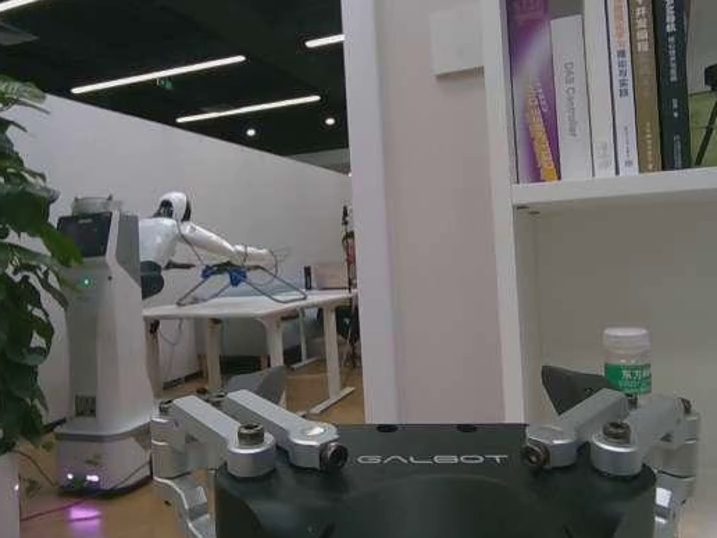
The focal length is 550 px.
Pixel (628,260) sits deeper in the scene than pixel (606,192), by 8.2 inches.
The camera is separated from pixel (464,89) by 29.6 inches.
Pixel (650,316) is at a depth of 26.5 inches.
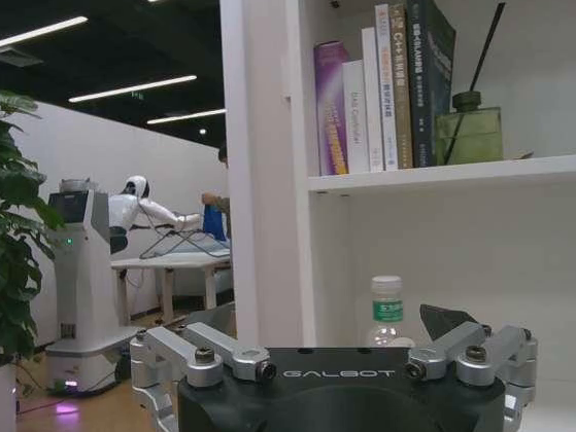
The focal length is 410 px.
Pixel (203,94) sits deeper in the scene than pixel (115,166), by 108.4 inches.
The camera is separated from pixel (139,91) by 288.0 inches.
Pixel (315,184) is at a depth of 21.4 inches.
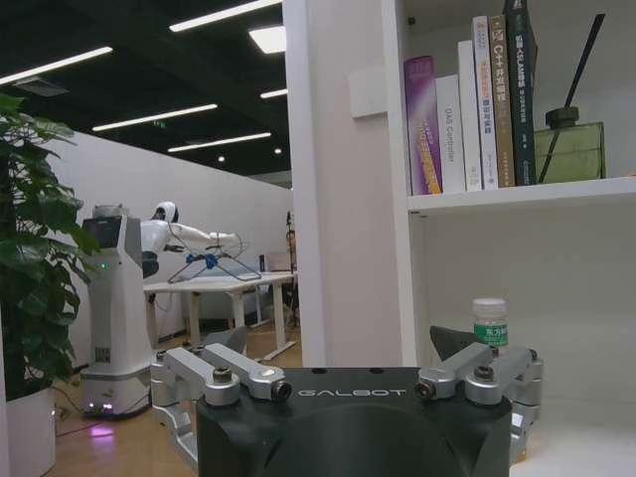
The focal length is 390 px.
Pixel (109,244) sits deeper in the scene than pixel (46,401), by 22.2 inches.
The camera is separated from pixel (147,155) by 167.7 inches.
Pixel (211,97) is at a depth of 252.6 inches.
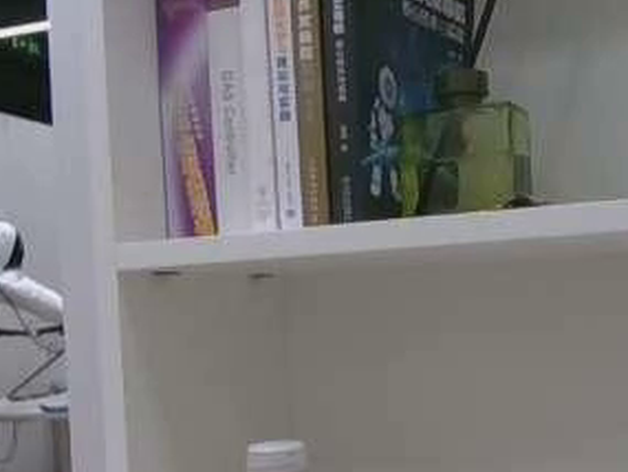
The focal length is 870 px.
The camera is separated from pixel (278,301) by 31.7 inches.
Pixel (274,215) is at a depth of 24.4 inches.
